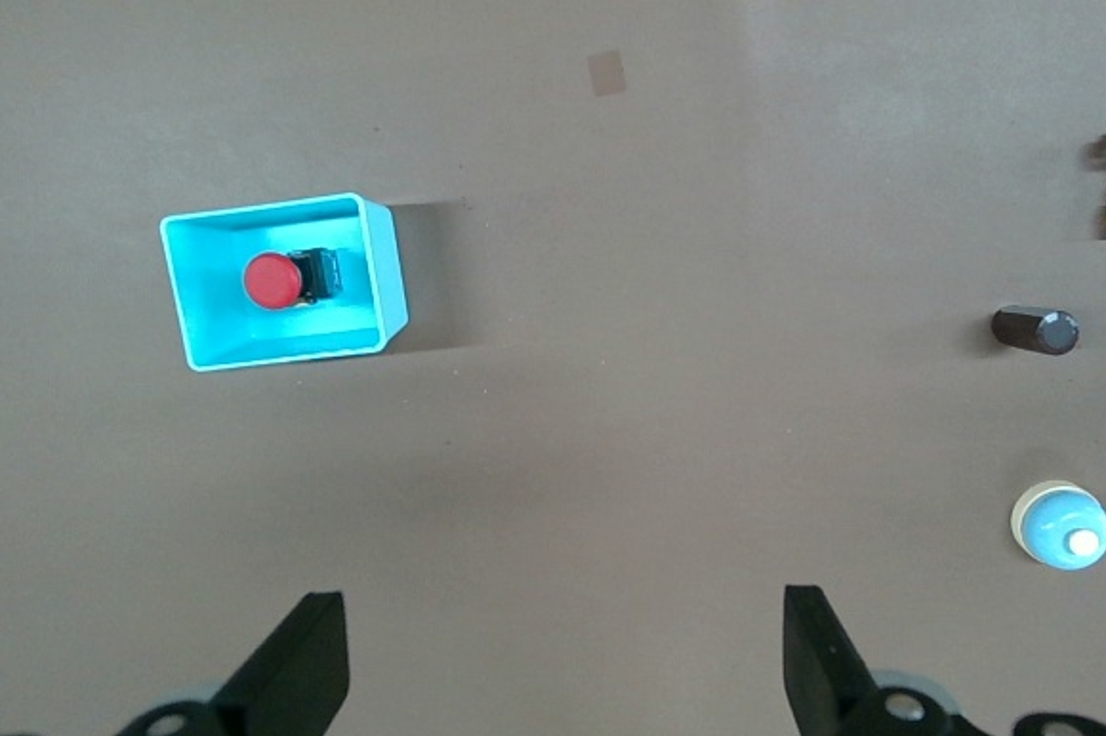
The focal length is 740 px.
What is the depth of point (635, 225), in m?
0.55
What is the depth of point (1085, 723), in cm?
9.6
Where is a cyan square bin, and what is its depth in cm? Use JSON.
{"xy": [340, 307], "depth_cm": 57.6}
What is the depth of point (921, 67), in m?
0.52
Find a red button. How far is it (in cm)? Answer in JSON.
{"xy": [273, 279], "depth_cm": 49.6}
